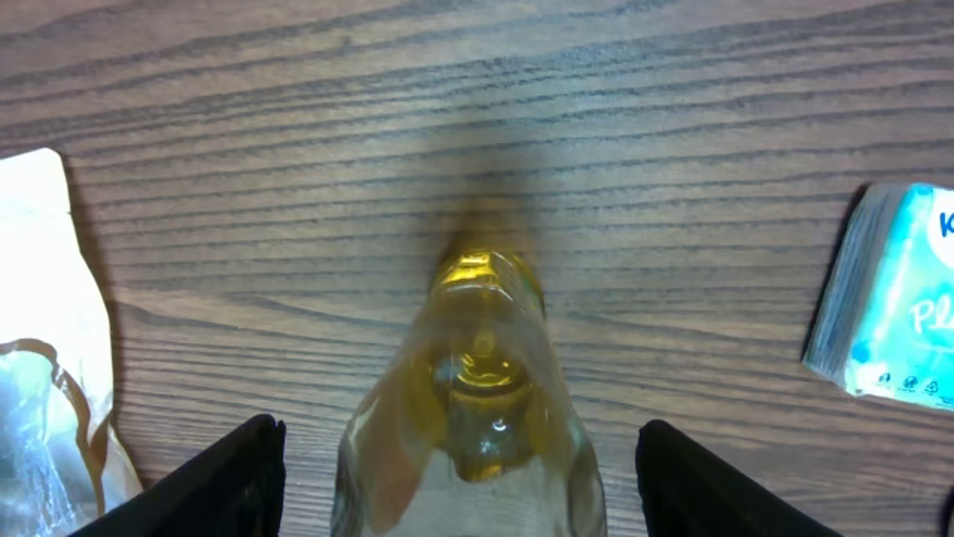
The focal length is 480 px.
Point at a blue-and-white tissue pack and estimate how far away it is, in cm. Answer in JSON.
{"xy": [880, 349], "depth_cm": 16.4}
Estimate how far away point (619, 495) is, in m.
0.21
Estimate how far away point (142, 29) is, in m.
0.18
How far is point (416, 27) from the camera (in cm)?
17.9
